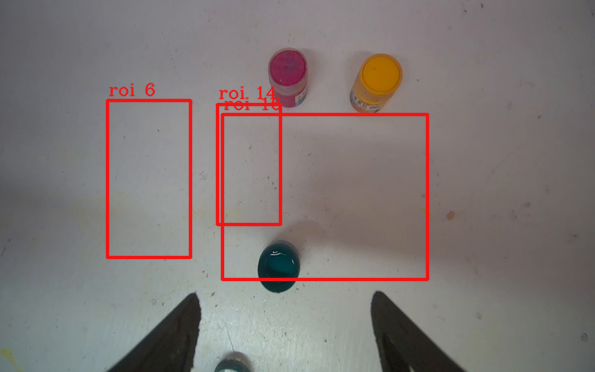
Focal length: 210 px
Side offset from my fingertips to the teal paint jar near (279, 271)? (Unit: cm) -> Left by 0.7 centimetres
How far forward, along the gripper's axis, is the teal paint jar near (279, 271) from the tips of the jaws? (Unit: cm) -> 5.1 centimetres
